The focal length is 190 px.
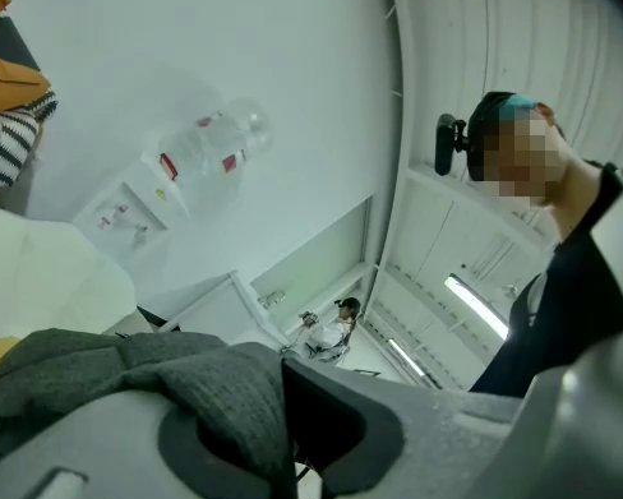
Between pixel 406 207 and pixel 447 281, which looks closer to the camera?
pixel 447 281

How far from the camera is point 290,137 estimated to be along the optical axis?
3.637 feet

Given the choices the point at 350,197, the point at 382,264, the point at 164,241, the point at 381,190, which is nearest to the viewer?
the point at 164,241

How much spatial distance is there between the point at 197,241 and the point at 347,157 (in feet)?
4.34

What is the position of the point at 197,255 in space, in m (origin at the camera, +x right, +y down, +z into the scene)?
(-0.736, 0.032, 1.110)

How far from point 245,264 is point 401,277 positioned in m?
2.74

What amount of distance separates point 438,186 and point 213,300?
2.23 meters

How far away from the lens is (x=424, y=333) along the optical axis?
143.57 inches

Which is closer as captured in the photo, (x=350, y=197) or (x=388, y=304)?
(x=350, y=197)

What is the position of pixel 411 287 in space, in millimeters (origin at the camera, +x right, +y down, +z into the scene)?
(1685, 609, 3087)

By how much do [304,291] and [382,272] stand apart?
5.088 ft

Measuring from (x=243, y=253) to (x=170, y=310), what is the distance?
736 mm

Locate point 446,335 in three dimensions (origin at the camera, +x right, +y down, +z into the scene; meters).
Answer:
(2.491, 1.471, 3.039)

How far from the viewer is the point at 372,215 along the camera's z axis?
2581 mm

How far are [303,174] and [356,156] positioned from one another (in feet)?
1.91

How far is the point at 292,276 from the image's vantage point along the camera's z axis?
7.400 ft

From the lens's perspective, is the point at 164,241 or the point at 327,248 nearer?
the point at 164,241

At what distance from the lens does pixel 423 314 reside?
11.054 ft

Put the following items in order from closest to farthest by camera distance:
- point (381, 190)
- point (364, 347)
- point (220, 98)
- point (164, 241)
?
point (220, 98) < point (164, 241) < point (381, 190) < point (364, 347)

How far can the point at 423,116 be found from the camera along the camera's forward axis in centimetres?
154.4

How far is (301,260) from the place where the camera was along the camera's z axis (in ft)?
7.18

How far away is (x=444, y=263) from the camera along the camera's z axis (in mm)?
2383

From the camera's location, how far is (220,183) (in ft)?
3.19
